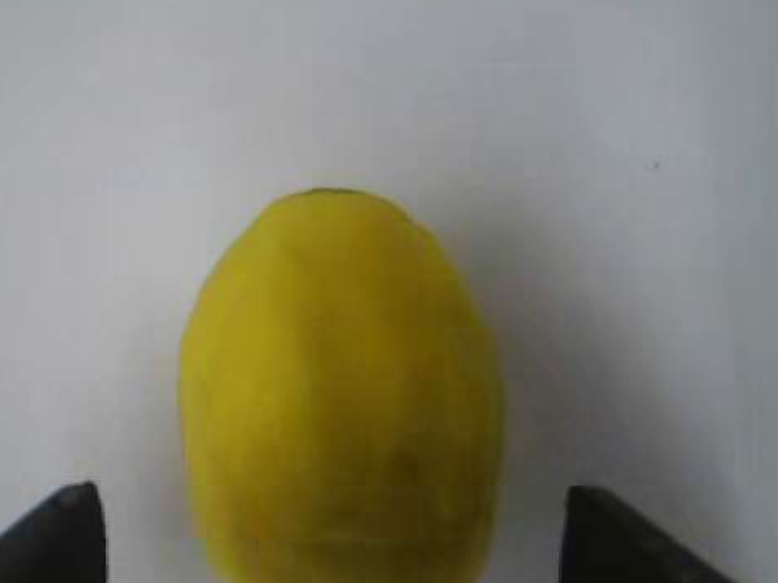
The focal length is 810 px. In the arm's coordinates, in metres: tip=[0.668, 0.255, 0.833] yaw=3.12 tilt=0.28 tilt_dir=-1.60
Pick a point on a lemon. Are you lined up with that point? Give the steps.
Lemon: pixel (342, 412)
Spot straight below the gripper: (329, 500)
Offset right in the picture ≈ 0.001 m
Offset up in the picture ≈ 0.023 m
Picture right, in the arm's axes = (cos(yaw), sin(yaw)) = (cos(3.12), sin(3.12)) = (-1.000, 0.022)
Picture up, in the arm's axes = (-sin(yaw), cos(yaw)) = (-0.022, -1.000)
Move = offset right · picture right + offset up · picture up = 0.001 · (-1.000, 0.022) + 0.023 · (-0.022, -1.000) = (-0.002, -0.023) m
Goal = tip + move = (0.668, 0.255) + (-0.002, -0.023) = (0.666, 0.232) m
Length of the move = √((-0.002)² + (-0.023)²) = 0.023 m
Lined up (within 0.02 m)? 0.023 ≥ 0.02, so no
